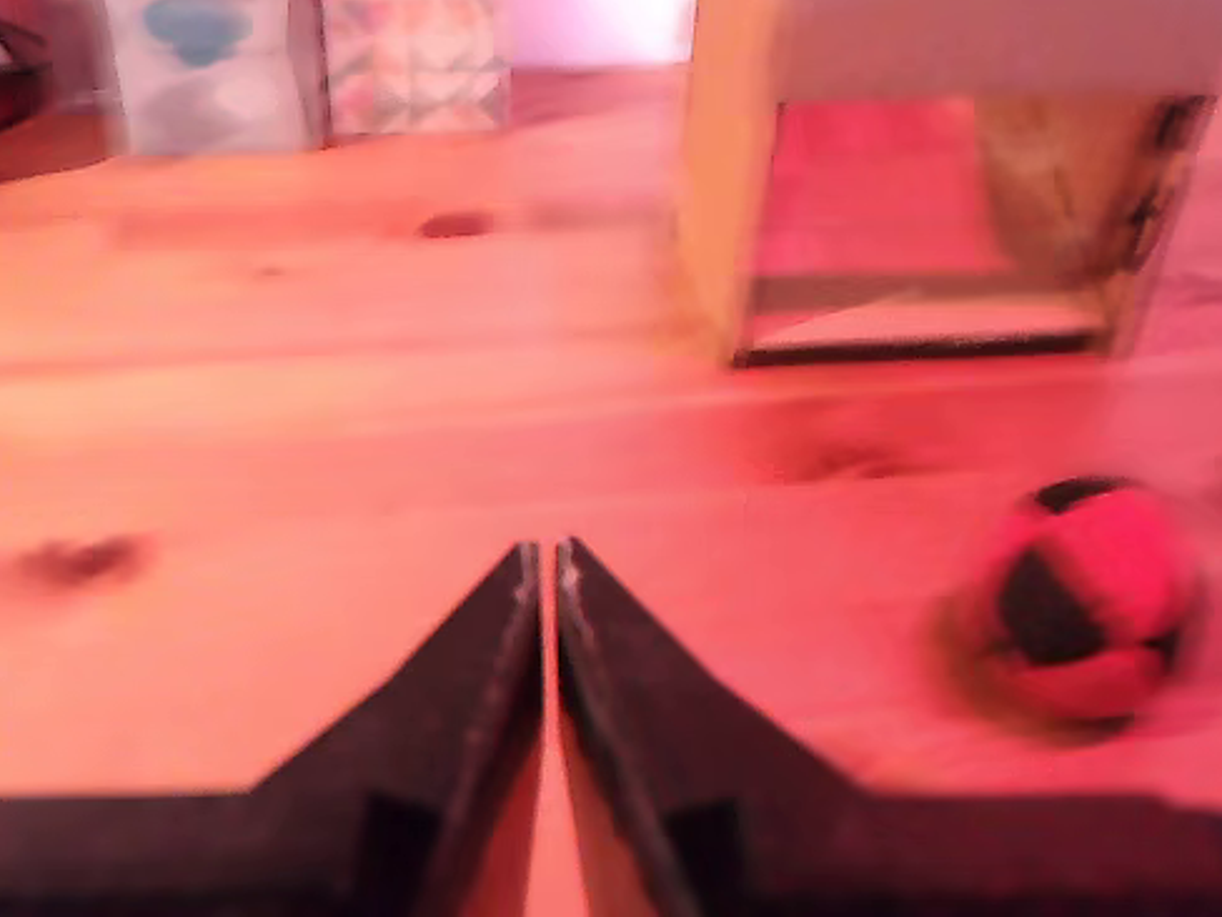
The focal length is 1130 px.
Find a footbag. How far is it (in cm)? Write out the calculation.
Position in the image: (1085, 597)
Endpoints: (1025, 704), (1155, 496)
Apparent span = sqrt((1155 - 1025)^2 + (704 - 496)^2) = 245 px
Physical span: about 6.3 cm
Distance = focal length * physical span / apparent span = 1130 * 6.3 / 245 = 29.1 cm
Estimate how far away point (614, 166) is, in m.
0.594
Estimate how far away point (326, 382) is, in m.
0.425
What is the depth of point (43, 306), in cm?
47.4
